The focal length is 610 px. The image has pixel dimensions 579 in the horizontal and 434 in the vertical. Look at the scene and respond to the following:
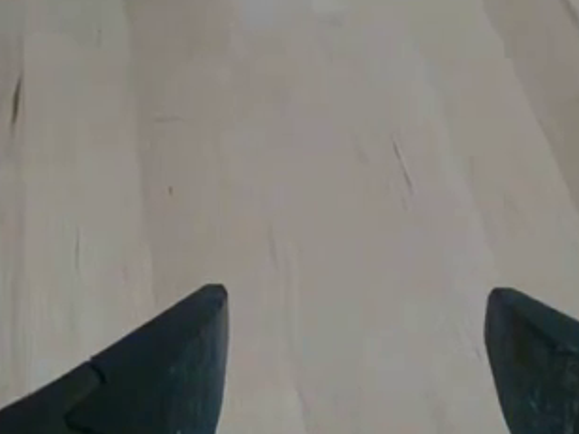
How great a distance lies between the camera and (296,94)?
0.286 m

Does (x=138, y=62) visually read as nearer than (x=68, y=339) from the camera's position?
No

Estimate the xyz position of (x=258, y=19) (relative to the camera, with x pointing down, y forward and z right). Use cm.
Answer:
(-9.9, 30.6, -1.5)

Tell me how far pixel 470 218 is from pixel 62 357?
0.173 meters

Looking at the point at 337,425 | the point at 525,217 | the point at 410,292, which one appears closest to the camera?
the point at 337,425

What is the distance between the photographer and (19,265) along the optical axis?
0.235m

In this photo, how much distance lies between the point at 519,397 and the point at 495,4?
0.943 feet

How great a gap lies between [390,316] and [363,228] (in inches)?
1.56

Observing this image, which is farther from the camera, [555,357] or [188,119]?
[188,119]

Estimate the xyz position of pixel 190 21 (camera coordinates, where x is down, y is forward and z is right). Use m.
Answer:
(-0.097, 0.302, -0.049)

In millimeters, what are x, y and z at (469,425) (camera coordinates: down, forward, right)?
(77, 220, 66)

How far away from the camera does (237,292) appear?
237mm

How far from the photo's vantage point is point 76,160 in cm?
25.9

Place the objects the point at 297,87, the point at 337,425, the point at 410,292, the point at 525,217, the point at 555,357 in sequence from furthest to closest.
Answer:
the point at 297,87 > the point at 525,217 > the point at 410,292 > the point at 337,425 > the point at 555,357

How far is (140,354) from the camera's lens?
0.076 meters

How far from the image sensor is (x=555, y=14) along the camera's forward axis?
0.328 m

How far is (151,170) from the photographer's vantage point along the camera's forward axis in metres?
0.260

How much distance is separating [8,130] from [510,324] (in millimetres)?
237

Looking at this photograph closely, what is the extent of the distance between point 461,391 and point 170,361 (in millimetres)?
178

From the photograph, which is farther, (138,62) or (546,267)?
(138,62)

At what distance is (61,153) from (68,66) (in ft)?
0.158

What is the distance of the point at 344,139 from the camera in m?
0.276

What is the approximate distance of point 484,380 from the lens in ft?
0.750
